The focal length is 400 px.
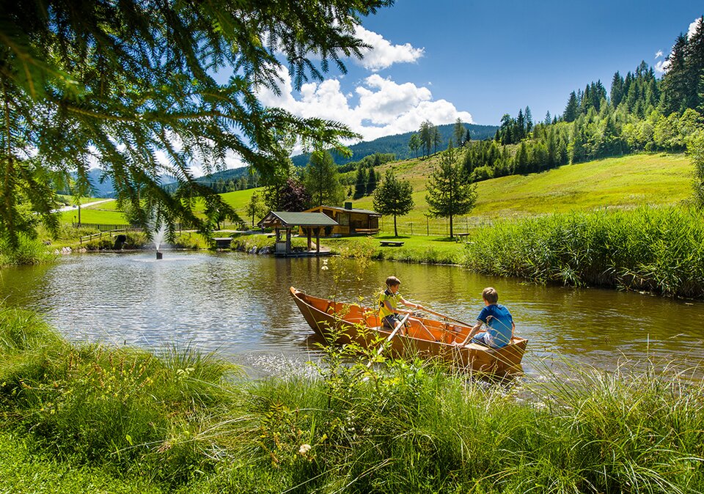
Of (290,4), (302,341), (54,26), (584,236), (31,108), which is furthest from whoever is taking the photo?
(584,236)

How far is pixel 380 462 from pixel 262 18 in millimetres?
3847

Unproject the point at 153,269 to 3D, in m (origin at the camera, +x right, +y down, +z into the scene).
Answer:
(-13.54, 1.53, 27.34)

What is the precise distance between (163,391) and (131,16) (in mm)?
4136

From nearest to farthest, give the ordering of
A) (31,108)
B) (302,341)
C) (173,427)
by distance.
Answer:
1. (31,108)
2. (173,427)
3. (302,341)

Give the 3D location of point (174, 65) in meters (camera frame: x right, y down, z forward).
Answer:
(-1.26, -1.29, 2.84)

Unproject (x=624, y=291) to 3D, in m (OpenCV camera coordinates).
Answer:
(11.22, 1.83, 16.50)

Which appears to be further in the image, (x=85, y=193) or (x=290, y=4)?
(x=290, y=4)

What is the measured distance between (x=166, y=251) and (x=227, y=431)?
43037mm

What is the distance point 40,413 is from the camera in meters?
4.27

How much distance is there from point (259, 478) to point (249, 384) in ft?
6.97

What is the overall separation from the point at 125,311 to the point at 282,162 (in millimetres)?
14557

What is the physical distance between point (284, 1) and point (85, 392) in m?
4.51

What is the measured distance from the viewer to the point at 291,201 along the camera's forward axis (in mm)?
58750

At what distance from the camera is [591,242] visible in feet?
57.9

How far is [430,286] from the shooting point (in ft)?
65.2

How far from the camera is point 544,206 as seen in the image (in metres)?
65.6

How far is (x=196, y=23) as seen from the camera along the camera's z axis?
2.77 m

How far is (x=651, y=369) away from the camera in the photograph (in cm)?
406

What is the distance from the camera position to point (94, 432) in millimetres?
4004

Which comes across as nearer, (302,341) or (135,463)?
(135,463)

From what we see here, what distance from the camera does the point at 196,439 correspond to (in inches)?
148

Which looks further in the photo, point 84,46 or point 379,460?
point 379,460
